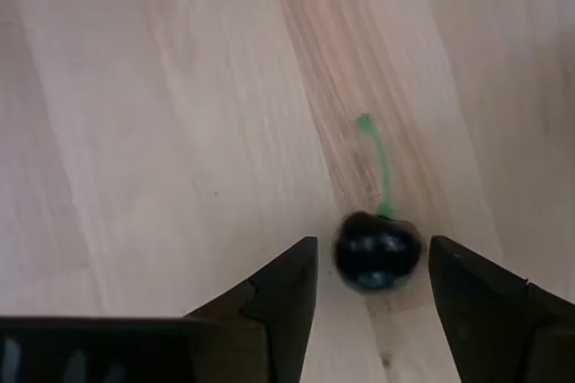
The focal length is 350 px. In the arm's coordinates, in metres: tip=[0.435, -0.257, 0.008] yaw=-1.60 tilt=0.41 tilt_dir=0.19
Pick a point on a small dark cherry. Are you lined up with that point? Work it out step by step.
Small dark cherry: at (378, 251)
Going straight down, the gripper lands at: (366, 253)
Offset right in the picture ≈ 0.004 m
Offset up in the picture ≈ 0.002 m
Picture right, in the arm's axes = (cos(yaw), sin(yaw)) = (cos(-1.60), sin(-1.60)) = (-0.029, -1.000)
Picture up, in the arm's axes = (-sin(yaw), cos(yaw)) = (1.000, -0.029)
Move = offset right × picture right + offset up × picture up = 0.004 × (-0.029, -1.000) + 0.002 × (1.000, -0.029) = (0.002, -0.004) m
Target = tip + move = (0.435, -0.257) + (0.002, -0.004) = (0.437, -0.261) m
Length of the move = √(0.002² + (-0.004)²) = 0.004 m
Lined up (within 0.02 m)? 0.004 < 0.02, so yes
